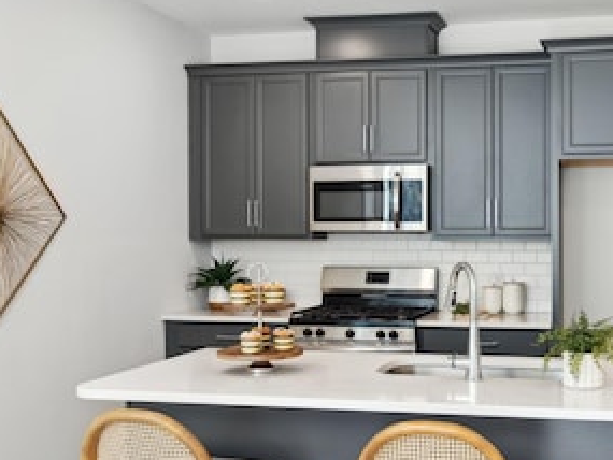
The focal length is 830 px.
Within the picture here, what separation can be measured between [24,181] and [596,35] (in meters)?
3.20

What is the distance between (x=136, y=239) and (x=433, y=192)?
1.70 meters

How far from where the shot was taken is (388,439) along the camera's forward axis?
204 centimetres

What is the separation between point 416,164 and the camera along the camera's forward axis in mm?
4931

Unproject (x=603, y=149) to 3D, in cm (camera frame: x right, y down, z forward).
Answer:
(163, -45, 441)

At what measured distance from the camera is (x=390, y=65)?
16.4 feet

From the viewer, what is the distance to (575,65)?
4462 millimetres

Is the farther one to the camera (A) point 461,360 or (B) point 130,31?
(B) point 130,31

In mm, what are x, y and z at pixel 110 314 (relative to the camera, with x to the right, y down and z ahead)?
(-1007, 454, 4666)

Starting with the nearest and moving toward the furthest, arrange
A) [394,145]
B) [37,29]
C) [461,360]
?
[461,360]
[37,29]
[394,145]

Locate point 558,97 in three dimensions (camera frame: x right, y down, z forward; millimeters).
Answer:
(1391, -737, 4485)

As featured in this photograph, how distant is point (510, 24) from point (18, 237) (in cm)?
300

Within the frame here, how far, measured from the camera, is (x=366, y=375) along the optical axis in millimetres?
2809

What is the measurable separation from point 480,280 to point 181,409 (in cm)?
263

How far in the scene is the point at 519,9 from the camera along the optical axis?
186 inches

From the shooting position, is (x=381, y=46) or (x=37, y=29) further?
(x=381, y=46)

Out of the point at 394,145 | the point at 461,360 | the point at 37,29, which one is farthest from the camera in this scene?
the point at 394,145

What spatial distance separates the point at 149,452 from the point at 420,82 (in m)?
3.15

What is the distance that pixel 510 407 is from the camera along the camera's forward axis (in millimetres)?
2227

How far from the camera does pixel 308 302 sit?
5476mm

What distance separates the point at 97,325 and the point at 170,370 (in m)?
1.69

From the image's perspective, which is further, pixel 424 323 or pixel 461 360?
pixel 424 323

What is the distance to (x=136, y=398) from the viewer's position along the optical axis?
2653 millimetres
